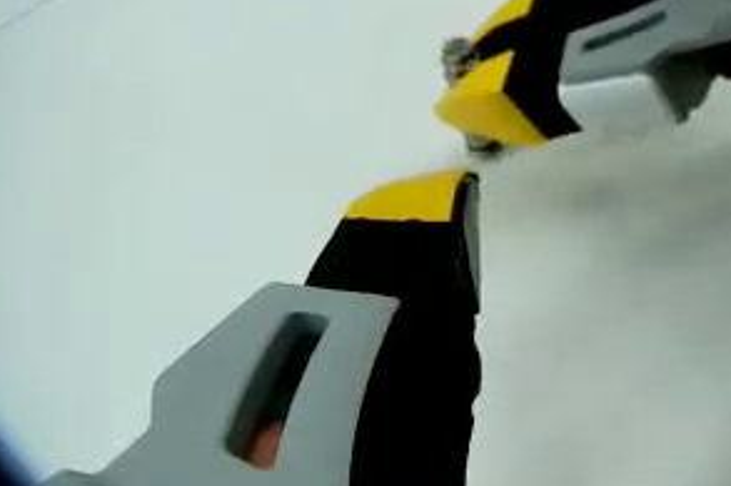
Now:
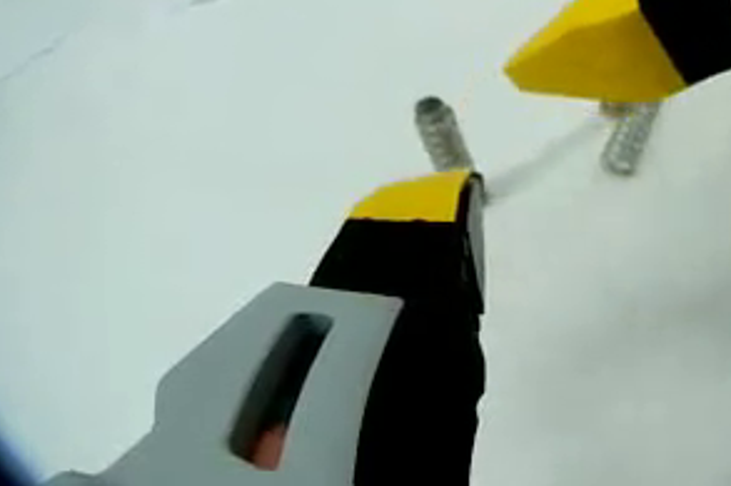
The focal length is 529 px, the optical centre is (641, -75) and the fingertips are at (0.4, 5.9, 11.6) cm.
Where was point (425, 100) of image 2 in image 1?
[451, 41]
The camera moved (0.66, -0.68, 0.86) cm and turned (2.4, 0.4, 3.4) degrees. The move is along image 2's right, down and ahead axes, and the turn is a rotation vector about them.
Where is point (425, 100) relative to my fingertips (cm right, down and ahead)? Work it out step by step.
Same point in image 1: (451, 41)
Lens distortion: too large to triangulate
Depth by eye: about 17.7 cm
Right of the camera: about -8.0 cm
Down from the camera: about 6.5 cm
From the fingertips = (right, down, depth) - fingertips = (-8.0, 6.5, 17.7) - (0.4, 5.9, 11.6) = (-8.4, 0.6, 6.1) cm
Would closing now pinch that exact spot? no
